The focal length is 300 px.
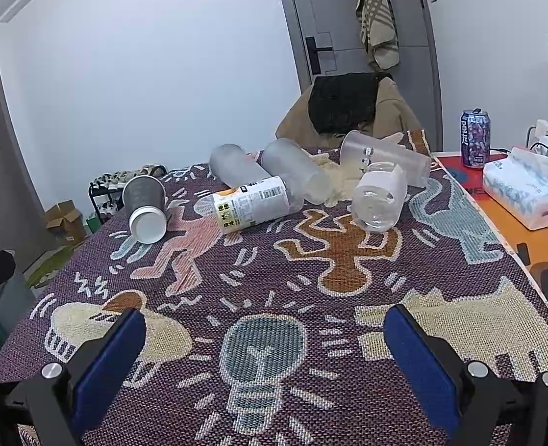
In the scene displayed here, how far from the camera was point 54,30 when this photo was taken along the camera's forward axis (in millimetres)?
1523

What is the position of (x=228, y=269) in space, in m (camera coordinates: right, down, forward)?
(-0.057, 0.058, 0.372)

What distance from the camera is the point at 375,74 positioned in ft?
3.110

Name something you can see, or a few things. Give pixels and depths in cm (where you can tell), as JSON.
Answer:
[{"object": "tissue box", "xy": [526, 193]}, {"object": "can", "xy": [475, 138], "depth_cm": 47.0}]

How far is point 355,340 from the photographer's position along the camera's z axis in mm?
242

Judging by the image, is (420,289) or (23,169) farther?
(23,169)

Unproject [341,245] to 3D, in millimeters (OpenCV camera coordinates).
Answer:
(85, 28, 371)

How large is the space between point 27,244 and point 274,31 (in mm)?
2682

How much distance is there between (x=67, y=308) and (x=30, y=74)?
103.57 inches

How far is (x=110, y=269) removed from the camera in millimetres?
424

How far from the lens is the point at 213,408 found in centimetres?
20.6

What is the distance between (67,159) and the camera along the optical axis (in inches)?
82.08

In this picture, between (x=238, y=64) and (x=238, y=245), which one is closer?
(x=238, y=245)

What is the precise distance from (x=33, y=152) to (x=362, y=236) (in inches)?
116.06

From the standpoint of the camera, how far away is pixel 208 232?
47.0 centimetres

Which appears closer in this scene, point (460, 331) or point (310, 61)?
point (460, 331)

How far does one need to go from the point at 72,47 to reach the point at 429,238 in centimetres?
251.2

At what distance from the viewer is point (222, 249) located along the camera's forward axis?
41.8 cm
